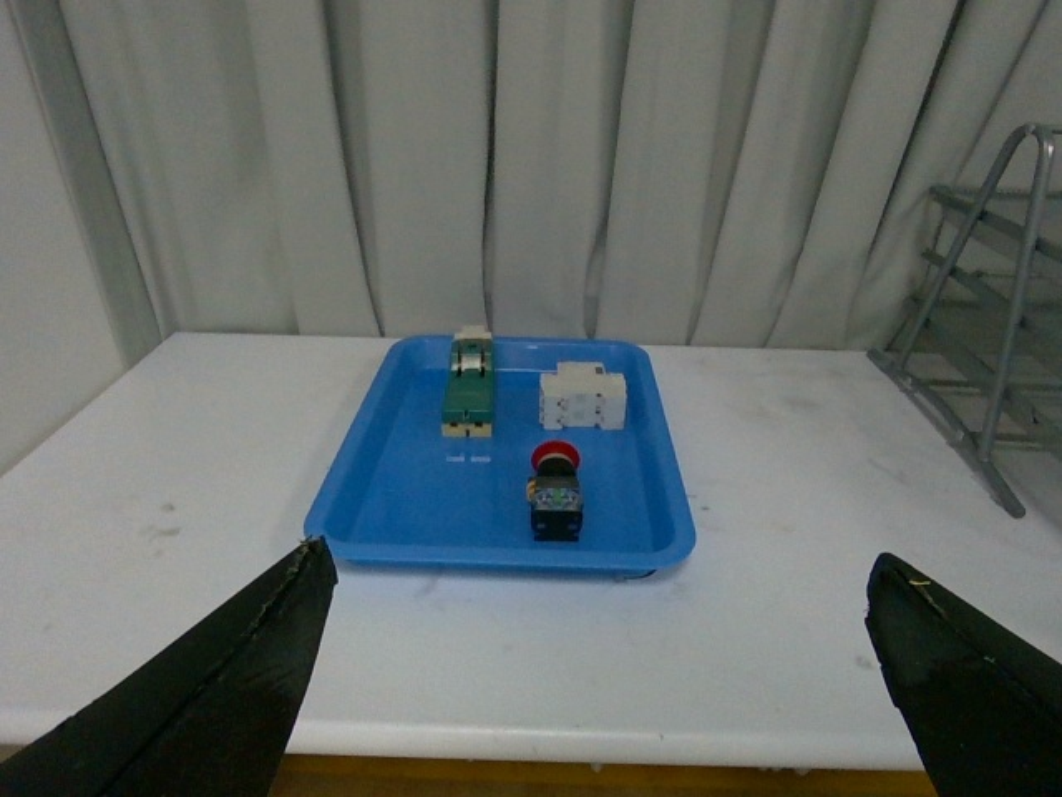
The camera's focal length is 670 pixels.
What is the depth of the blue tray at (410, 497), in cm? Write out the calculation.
Actual size ≈ 26.2 cm
Edges: (342, 446), (675, 461)
Apparent size = √((675 - 342)² + (461 - 446)²) = 333 px
Depth = focal length × actual size / apparent size = 670 × 26.2 / 333 = 52.7 cm
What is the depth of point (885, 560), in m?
0.097
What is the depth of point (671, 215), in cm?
66.4
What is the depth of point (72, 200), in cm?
61.4
